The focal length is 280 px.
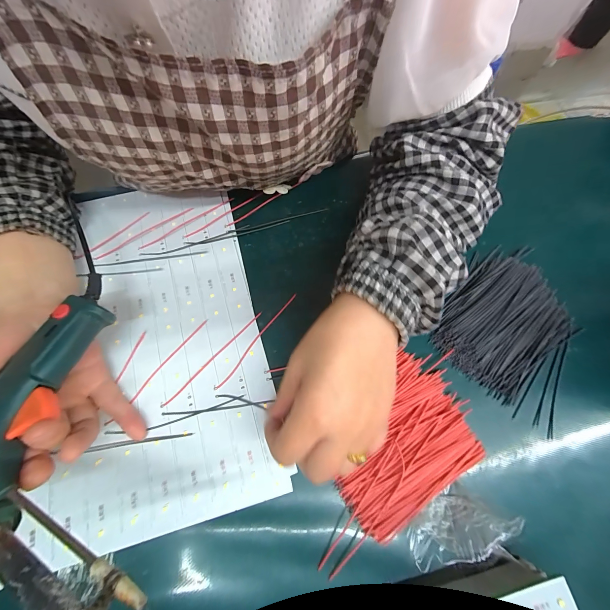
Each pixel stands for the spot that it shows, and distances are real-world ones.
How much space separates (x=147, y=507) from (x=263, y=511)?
0.089 meters

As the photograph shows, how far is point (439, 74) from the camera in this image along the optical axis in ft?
0.623

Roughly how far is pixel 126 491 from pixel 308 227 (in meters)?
0.290

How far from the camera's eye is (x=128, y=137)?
7.38 inches

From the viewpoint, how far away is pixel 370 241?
0.652 ft

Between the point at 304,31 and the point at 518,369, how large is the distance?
0.311m

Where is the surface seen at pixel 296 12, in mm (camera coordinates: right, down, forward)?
(-5, -157, 148)

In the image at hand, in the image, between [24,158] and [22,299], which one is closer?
[22,299]

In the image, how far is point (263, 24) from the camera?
15.1cm

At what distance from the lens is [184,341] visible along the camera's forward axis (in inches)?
10.23

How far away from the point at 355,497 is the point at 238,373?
0.136 m

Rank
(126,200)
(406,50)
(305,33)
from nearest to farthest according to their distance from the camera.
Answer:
(305,33), (406,50), (126,200)

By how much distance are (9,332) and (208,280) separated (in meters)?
0.147

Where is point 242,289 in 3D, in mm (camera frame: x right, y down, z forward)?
(-63, -16, 278)

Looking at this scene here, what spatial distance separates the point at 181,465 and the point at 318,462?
0.405 feet

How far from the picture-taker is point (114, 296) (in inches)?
10.83

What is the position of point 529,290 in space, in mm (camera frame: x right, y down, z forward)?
(224, -14, 275)

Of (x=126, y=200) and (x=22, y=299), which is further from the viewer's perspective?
(x=126, y=200)

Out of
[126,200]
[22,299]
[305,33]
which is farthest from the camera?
[126,200]

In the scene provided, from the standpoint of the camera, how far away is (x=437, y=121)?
0.226 meters

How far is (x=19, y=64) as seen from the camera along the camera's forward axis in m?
0.151

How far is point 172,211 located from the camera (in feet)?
1.024

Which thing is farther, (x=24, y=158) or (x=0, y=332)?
(x=24, y=158)
